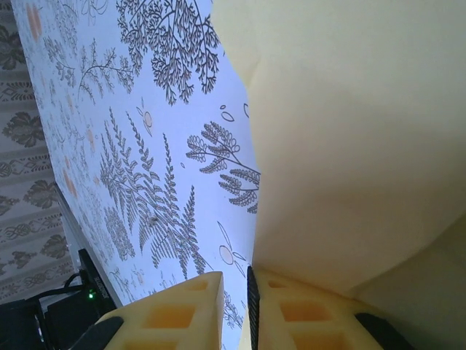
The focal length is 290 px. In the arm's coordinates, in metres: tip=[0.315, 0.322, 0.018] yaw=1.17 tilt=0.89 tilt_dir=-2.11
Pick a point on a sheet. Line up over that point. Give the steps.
Sheet: at (364, 145)
Going straight down, the gripper lands at: (256, 272)
Offset right in the picture ≈ 0.032 m
Offset up in the picture ≈ 0.050 m
Picture right, in the arm's axes = (cos(yaw), sin(yaw)) = (cos(1.17), sin(1.17)) = (0.390, 0.921)
Picture up, in the arm's axes = (-sin(yaw), cos(yaw)) = (-0.921, 0.390)
Move = offset right · picture right + offset up · picture up = 0.032 · (0.390, 0.921) + 0.050 · (-0.921, 0.390) = (-0.034, 0.049) m
Goal = tip + move = (0.315, 0.322) + (-0.034, 0.049) = (0.281, 0.371) m
Length of the move = √((-0.034)² + 0.049²) = 0.060 m
Lined up before moving (within 0.02 m)? 0.060 ≥ 0.02, so no
